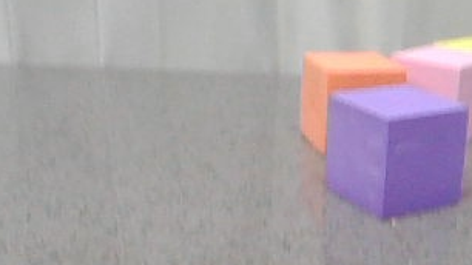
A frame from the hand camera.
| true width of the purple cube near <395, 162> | 0.082 m |
